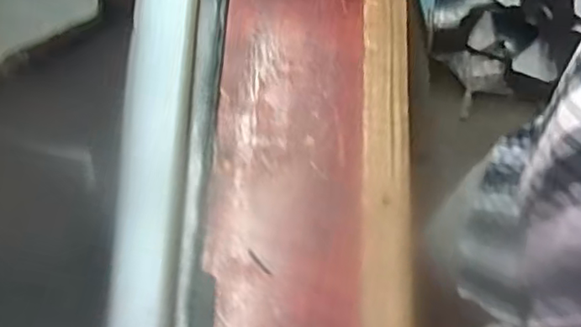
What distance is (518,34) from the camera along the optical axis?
4.268 ft

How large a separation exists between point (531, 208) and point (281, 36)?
0.264 m

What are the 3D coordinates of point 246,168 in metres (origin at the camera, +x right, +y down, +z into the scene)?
(-0.032, 0.004, 0.447)

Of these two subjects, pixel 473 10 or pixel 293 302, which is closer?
pixel 293 302

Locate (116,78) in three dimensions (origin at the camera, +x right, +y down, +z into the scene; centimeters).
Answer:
(-12.2, -5.9, 42.0)

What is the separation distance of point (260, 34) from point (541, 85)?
1.006 meters

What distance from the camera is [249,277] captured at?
1.387ft

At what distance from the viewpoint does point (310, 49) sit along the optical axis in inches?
19.27

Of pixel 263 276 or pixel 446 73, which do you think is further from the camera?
pixel 446 73

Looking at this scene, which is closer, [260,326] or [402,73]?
[260,326]

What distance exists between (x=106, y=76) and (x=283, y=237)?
6.59 inches

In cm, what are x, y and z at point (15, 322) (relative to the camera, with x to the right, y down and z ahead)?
(-16.3, 9.4, 35.6)

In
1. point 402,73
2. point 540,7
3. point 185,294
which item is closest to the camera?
point 185,294

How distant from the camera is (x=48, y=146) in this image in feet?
1.251

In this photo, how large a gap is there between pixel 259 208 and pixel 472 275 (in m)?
0.208

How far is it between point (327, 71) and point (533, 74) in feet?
3.138

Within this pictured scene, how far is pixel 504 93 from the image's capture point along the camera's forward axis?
1368 millimetres

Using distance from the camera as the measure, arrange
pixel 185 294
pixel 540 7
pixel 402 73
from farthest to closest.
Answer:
1. pixel 540 7
2. pixel 402 73
3. pixel 185 294

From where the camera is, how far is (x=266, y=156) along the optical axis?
451mm

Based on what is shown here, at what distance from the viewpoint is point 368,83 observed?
0.457 meters

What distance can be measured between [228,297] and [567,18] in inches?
44.56

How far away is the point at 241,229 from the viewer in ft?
1.422

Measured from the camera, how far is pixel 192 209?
424 millimetres
